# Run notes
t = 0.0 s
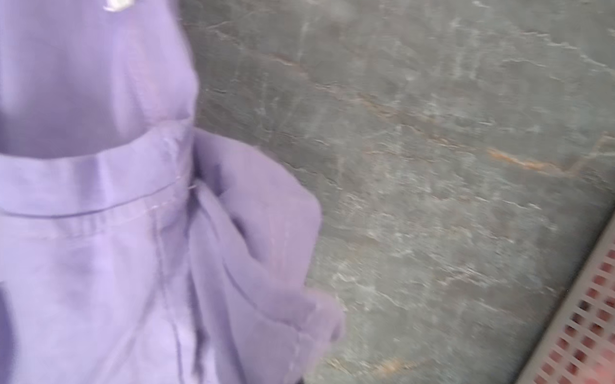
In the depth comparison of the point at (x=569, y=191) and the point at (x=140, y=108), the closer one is the point at (x=140, y=108).
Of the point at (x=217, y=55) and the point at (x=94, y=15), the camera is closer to the point at (x=94, y=15).
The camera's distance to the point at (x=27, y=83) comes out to one hundred twenty-three millimetres.
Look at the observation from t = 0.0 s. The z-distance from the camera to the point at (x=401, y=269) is two hundred sixty-four millimetres.
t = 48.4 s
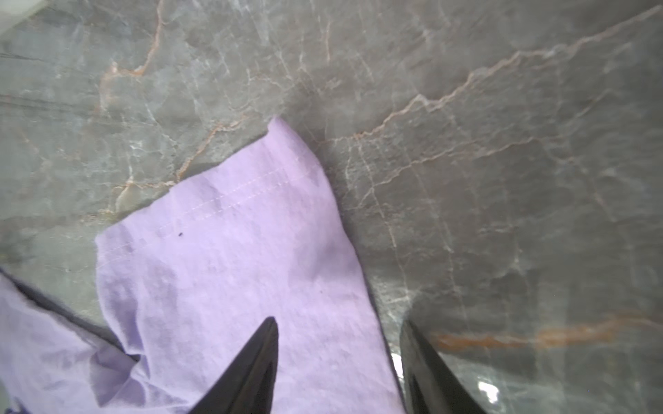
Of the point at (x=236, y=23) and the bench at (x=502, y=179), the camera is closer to the bench at (x=502, y=179).
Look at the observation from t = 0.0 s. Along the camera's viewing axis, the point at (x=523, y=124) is two hundred seventy-two millimetres out.
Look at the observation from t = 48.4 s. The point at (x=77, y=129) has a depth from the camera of one hundred sixty-nine millimetres.
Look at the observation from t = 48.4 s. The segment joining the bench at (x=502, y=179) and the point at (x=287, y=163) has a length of seventy-nine millimetres.
